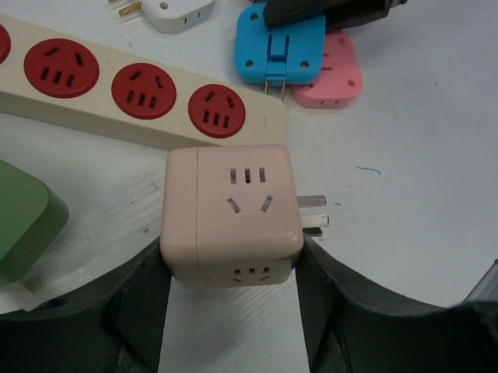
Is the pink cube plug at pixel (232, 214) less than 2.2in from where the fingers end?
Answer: Yes.
